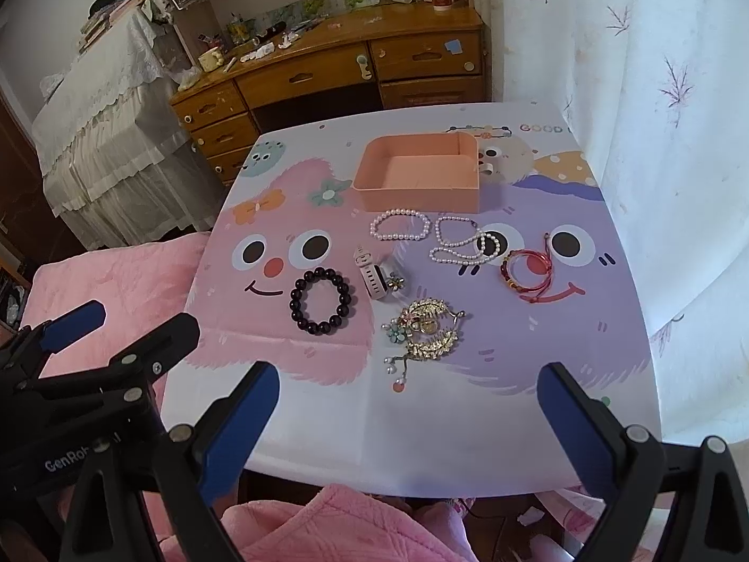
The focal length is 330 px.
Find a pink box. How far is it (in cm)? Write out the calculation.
Location: (429, 173)
Edge pixels: (358, 171), (478, 172)
Size in pixels = sqrt((478 - 358)**2 + (172 - 171)**2) = 120 px
Physical size ~ 18.5 cm
Depth = focal length * physical size / size in pixels = 330 * 18.5 / 120 = 50.9 cm
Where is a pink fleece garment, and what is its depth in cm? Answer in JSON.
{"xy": [346, 542], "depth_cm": 17.1}
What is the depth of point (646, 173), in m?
0.29
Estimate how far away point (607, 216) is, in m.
0.41
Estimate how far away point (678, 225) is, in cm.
24.5
